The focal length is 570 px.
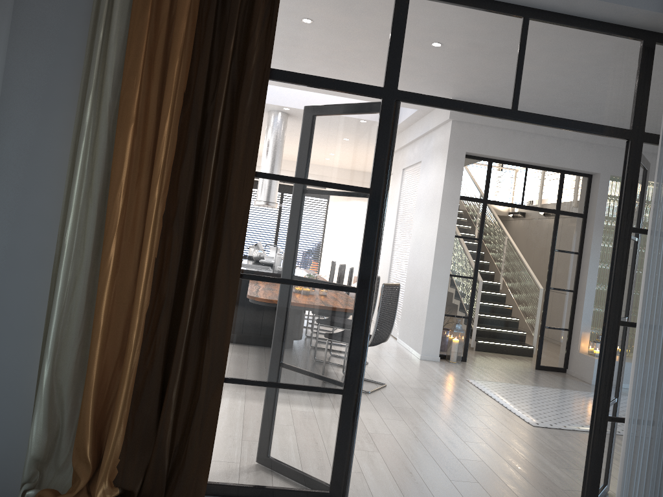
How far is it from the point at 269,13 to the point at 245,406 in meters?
1.87

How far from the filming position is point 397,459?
3679 mm

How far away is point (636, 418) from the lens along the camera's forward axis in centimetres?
284

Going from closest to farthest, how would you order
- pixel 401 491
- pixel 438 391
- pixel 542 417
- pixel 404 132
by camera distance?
pixel 401 491 < pixel 542 417 < pixel 438 391 < pixel 404 132

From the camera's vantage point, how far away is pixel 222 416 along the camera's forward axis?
2855 mm

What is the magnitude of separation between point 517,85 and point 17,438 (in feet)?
9.69

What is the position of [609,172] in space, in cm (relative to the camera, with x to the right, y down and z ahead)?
(368, -81, 760)

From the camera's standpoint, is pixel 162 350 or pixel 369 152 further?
pixel 369 152

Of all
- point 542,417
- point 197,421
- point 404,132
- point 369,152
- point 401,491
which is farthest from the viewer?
point 404,132

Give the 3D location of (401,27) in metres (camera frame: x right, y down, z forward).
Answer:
(0.36, -1.06, 2.95)

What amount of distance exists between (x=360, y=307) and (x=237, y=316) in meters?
0.62

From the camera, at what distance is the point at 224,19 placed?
8.43ft

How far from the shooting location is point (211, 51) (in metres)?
2.56

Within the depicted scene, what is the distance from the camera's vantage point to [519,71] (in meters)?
3.04

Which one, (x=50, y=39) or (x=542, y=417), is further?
(x=542, y=417)

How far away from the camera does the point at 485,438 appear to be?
14.4 ft

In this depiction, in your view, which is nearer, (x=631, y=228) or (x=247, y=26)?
(x=247, y=26)

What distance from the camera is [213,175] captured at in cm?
252

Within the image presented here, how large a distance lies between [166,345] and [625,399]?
2.44 m

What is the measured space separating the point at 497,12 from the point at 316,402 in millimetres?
2240

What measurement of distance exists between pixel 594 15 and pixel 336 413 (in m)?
2.49

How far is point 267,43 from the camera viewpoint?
252 cm

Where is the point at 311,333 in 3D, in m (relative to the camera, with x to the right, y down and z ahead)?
(-0.10, 0.51, 2.91)
